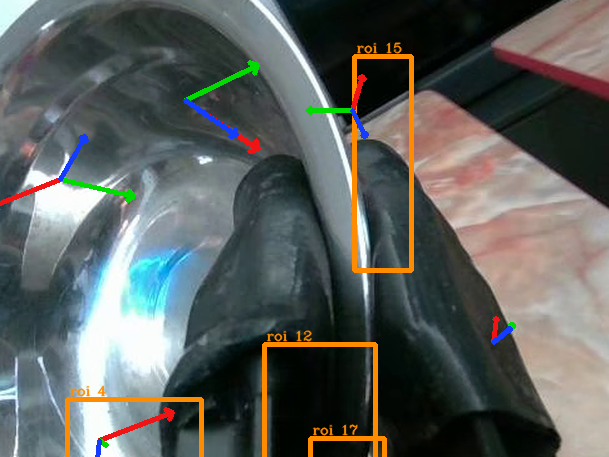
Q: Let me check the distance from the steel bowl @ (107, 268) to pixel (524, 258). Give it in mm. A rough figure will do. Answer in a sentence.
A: A straight line from the steel bowl @ (107, 268) to pixel (524, 258) would be 259 millimeters long.
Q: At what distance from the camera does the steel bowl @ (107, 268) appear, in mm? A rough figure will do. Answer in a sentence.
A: As far as I can tell, the steel bowl @ (107, 268) is 148 millimeters from the camera.
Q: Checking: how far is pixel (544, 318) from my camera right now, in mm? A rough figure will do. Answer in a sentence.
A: From the lens, pixel (544, 318) is about 262 millimeters away.
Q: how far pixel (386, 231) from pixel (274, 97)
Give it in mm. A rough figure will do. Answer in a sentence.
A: In the real scene, pixel (386, 231) and pixel (274, 97) are separated by 29 millimeters, point to point.
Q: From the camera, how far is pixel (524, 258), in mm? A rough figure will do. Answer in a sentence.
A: Pixel (524, 258) is at a depth of 316 millimeters.
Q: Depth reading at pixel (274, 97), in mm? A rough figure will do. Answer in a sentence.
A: As far as I can tell, pixel (274, 97) is 77 millimeters from the camera.
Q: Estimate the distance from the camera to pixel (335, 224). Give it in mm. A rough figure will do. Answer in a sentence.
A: Pixel (335, 224) is at a depth of 63 millimeters.
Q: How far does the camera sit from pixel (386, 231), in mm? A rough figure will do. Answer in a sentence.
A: Seen from the camera, pixel (386, 231) lies at a depth of 62 millimeters.
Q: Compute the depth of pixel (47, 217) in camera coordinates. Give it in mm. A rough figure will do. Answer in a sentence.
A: The depth of pixel (47, 217) is 145 millimeters.
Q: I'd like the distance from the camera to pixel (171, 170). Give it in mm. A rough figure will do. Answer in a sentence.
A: From where the picture was taken, pixel (171, 170) is about 136 millimeters away.
